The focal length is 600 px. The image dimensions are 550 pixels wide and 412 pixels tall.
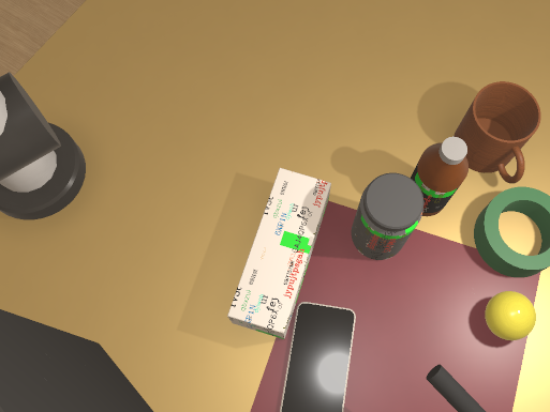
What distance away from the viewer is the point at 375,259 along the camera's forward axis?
0.791m

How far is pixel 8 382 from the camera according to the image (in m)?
0.356

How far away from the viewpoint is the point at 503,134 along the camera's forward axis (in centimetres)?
84.9

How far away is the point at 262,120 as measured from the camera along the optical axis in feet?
2.858

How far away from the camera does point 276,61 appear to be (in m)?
0.902

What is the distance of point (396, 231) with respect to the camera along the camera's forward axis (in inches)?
26.59

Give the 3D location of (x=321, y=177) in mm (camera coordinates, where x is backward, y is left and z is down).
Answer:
(-840, -66, -41)

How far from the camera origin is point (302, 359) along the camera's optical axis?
753mm

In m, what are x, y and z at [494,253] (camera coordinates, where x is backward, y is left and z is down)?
(-0.751, -0.283, 0.061)

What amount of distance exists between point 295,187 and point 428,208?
7.09 inches

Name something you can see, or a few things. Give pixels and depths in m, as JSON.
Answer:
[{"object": "phone", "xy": [317, 370], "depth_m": 0.747}, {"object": "box", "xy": [280, 254], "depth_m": 0.739}, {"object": "mug", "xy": [502, 121], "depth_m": 0.845}, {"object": "bottle", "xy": [441, 173], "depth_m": 0.697}]

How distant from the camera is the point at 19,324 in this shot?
1.525ft
